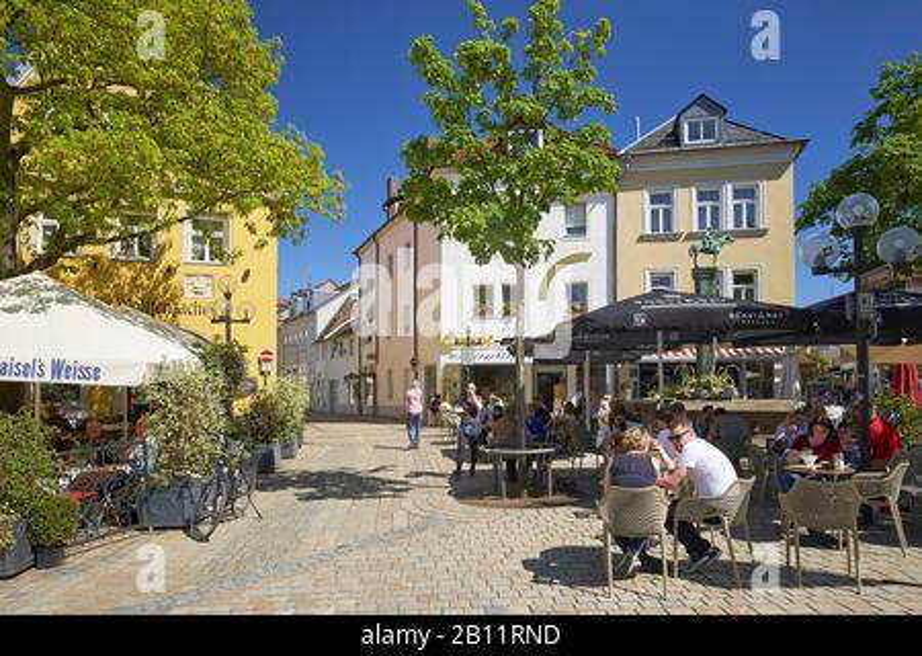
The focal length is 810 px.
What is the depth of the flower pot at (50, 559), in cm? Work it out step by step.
Opposite edges: (34, 557), (66, 557)
True span ≈ 29.0 cm
Span in pixels = 66 - 34 = 32 px
Distance = focal length * true span / span in pixels = 810 * 29.0 / 32 = 734.1 cm
